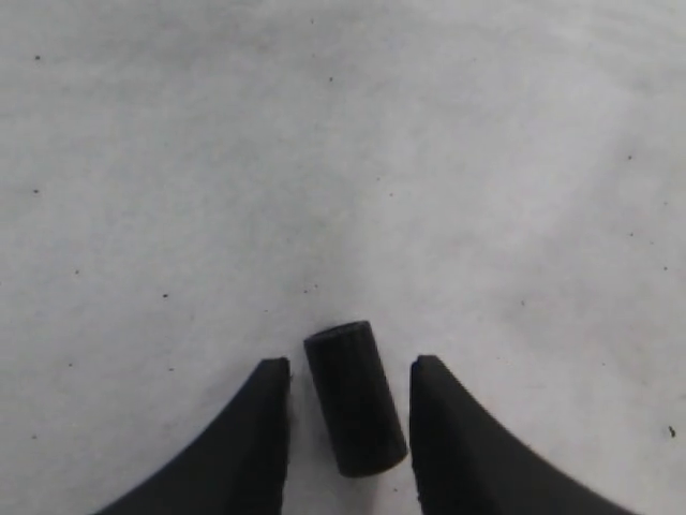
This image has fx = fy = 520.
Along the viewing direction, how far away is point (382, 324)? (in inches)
5.5
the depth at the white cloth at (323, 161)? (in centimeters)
14.2
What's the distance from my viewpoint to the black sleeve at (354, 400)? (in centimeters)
12.1
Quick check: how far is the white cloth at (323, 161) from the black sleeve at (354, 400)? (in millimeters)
62
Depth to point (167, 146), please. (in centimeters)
13.5
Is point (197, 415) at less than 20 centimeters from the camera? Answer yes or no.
yes
